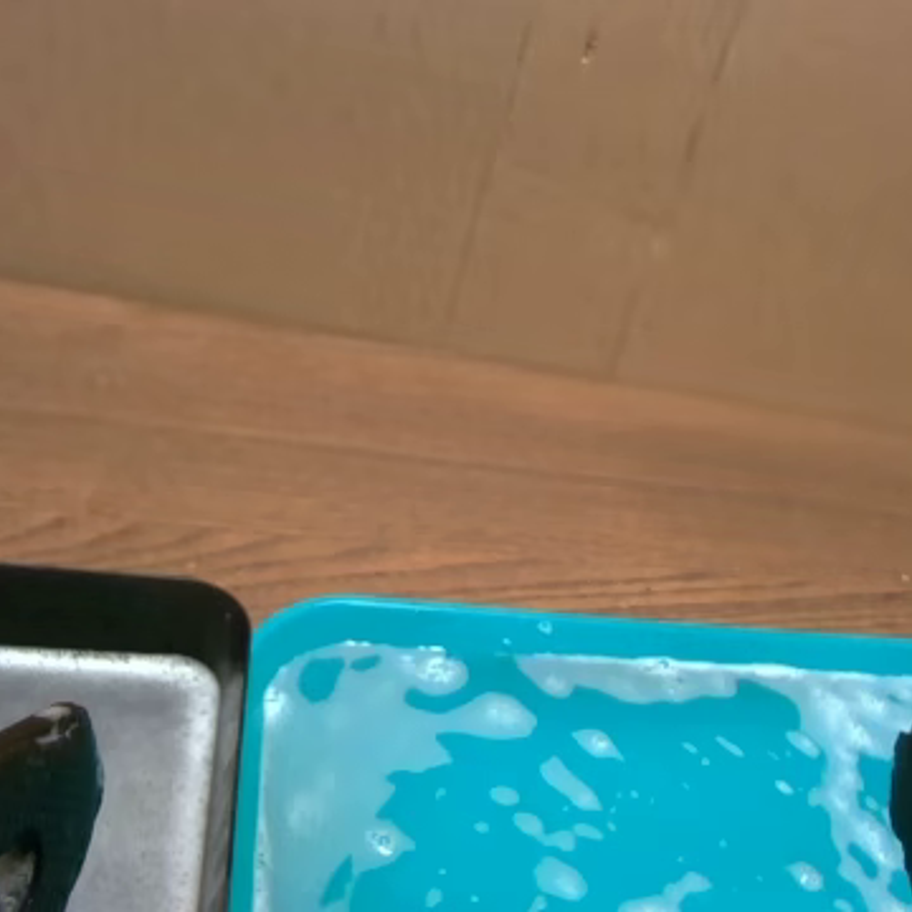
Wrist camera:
How far is it, along the gripper's heading, from the fingertips to the light blue plate located at (x=523, y=761) in centimetres? Answer: 16.1 cm
how much do we translate the arm in the plane normal to the approach direction to target the light blue plate located at (x=523, y=761)
Answer in centimetres. Answer: 0.9 cm to the right, 17.0 cm down
